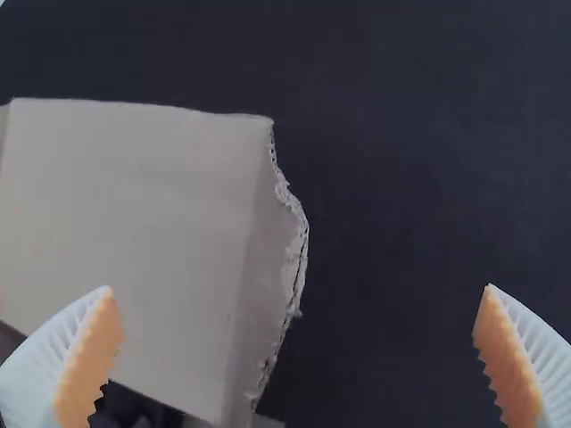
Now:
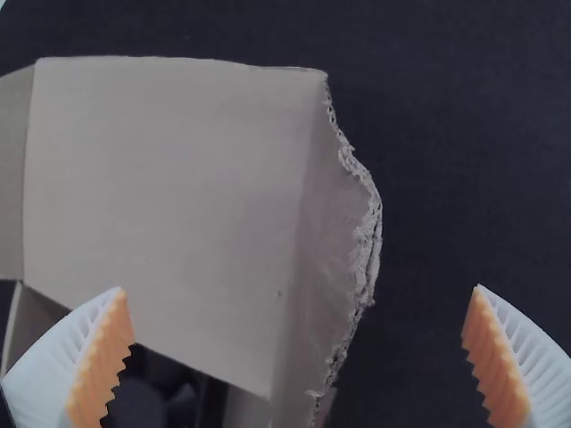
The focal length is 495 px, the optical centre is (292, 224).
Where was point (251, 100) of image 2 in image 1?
[204, 144]
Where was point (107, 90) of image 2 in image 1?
[75, 132]
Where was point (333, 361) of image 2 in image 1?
[265, 365]
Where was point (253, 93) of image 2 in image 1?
[207, 137]
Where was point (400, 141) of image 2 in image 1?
[349, 189]
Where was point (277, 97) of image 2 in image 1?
[228, 141]
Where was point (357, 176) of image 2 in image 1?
[289, 207]
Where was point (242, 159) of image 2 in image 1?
[195, 198]
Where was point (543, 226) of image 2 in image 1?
[490, 267]
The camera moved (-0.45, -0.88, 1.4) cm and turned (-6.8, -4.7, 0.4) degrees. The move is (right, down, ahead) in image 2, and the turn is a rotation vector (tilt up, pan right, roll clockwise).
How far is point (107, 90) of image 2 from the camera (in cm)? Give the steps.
In image 1: (75, 132)
Lens distortion: too large to triangulate
Depth by eye ≈ 19.5 cm
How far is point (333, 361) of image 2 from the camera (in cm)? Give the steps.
In image 1: (265, 365)
Lens distortion: small
With the camera's turn undone = (265, 365) rotated by (6.8, 4.7, -0.4) degrees = (307, 303)
Shift in y = 303 − 361 = -58 px
Pixels from centre = 303 − 224 = 79 px
Depth = (focal length × move down − pixels from centre × move ahead) / shift = (495 × (-0.88) − 79 × 1.4) / (-58) = (-435.6 − 110.6) / (-58) = -546.2 / (-58) = 9.4 cm
